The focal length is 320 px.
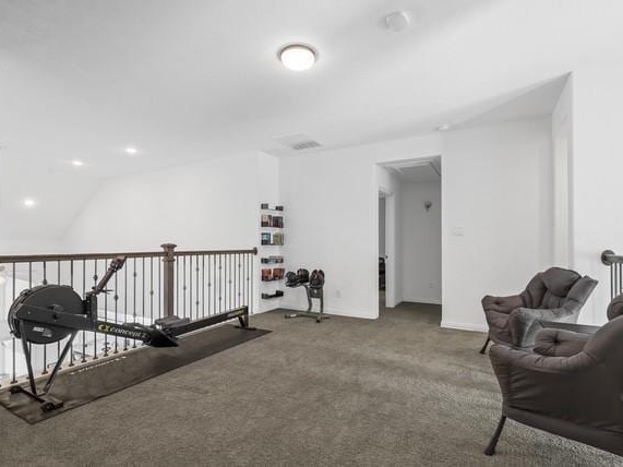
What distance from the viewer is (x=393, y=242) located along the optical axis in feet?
19.7

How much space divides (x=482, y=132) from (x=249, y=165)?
363 centimetres

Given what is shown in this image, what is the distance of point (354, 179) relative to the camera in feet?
17.3

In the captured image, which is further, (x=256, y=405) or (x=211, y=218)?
(x=211, y=218)

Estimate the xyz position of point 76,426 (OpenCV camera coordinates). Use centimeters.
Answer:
(-148, 122, 208)

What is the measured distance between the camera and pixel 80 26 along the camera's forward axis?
233 cm

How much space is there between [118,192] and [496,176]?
766 cm

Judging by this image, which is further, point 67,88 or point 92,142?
point 92,142

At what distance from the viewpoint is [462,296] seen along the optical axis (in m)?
4.42

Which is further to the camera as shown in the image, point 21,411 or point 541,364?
point 21,411

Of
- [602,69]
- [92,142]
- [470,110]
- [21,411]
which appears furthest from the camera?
[92,142]

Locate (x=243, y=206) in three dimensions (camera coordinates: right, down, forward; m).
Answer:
(-1.18, -0.47, 5.71)

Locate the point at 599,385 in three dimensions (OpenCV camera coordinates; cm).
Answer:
(122, 65, 136)

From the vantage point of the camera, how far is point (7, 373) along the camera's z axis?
315 inches

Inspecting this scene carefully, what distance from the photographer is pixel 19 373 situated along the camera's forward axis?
8187mm

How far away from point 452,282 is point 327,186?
2460 millimetres

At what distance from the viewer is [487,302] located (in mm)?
3238

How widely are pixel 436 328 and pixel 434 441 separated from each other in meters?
2.70

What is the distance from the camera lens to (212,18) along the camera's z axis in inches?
88.1

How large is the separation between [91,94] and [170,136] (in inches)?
55.3

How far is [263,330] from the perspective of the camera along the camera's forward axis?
4355 mm

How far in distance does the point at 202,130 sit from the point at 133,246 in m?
4.09

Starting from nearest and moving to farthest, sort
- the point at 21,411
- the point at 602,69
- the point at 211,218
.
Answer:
the point at 21,411 → the point at 602,69 → the point at 211,218
